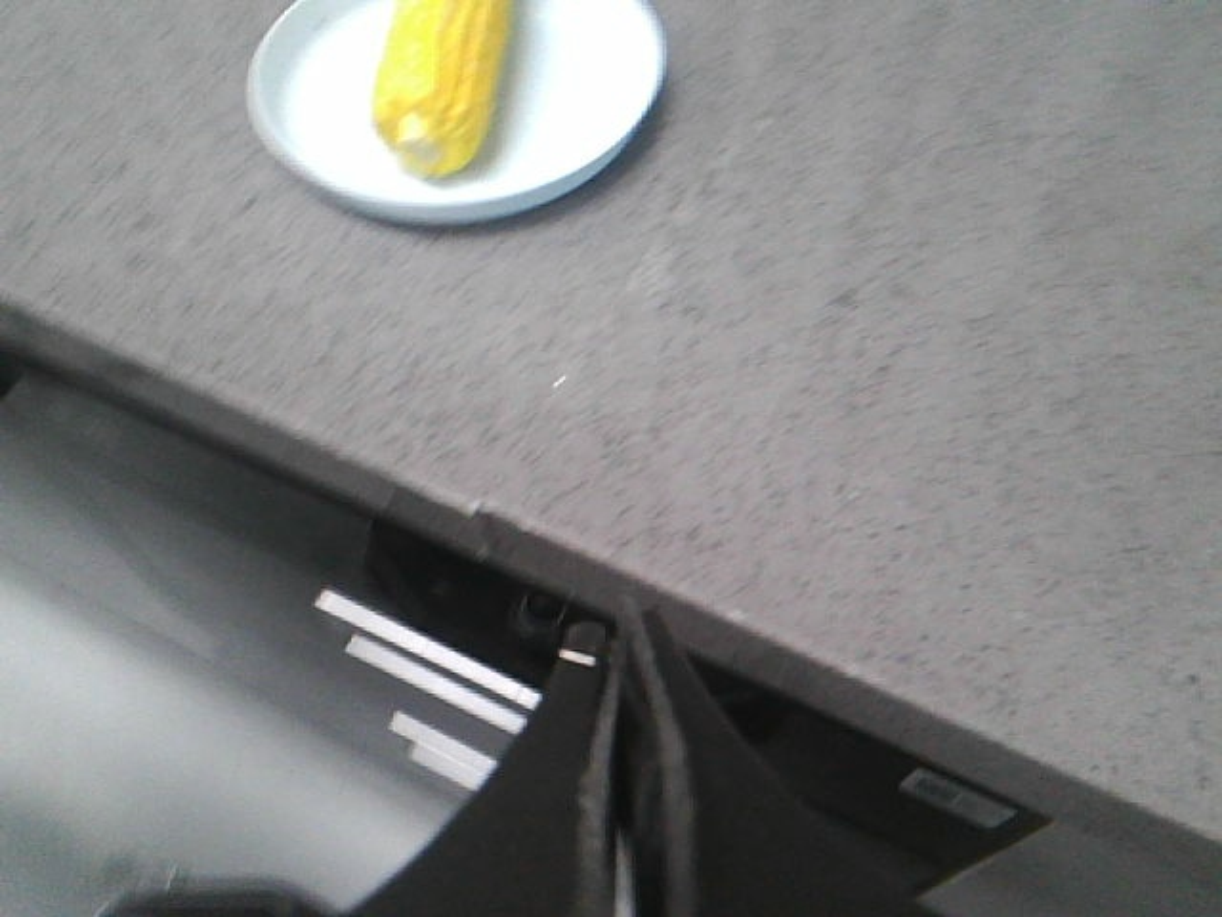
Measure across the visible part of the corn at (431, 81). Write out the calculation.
Real size ≈ 4.9 cm
Edges: (379, 72), (495, 93)
Size in pixels = √((495 - 379)² + (93 - 72)²) = 118 px
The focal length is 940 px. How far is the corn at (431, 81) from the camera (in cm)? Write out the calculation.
Depth = focal length × real size / size in pixels = 940 × 4.9 / 118 = 39.0 cm
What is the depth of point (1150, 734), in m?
0.286
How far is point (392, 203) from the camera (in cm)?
39.0
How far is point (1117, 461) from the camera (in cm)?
33.9
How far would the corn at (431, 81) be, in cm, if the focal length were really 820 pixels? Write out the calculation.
Depth = focal length × real size / size in pixels = 820 × 4.9 / 118 = 34.1 cm
